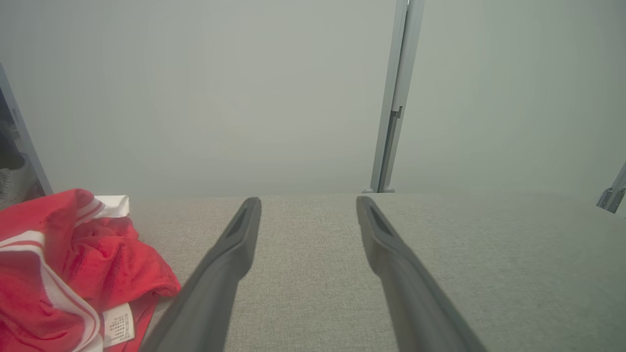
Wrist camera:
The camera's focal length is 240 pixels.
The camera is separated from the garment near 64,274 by 178 millimeters.
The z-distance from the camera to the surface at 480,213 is 409 millimeters.
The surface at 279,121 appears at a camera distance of 655 millimeters.
